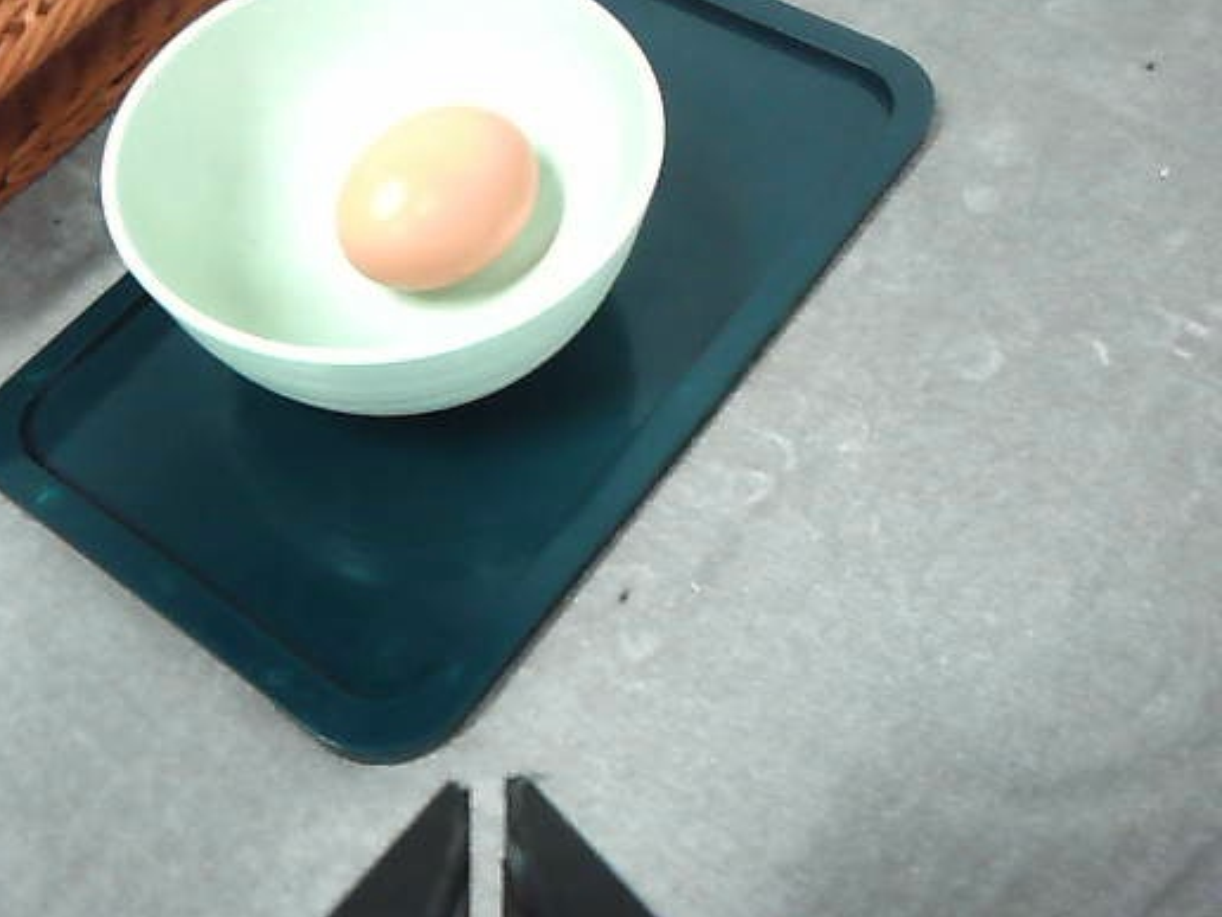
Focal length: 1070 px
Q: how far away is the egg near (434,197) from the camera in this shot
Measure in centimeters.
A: 27.3 cm
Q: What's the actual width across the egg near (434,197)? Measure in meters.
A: 0.056 m
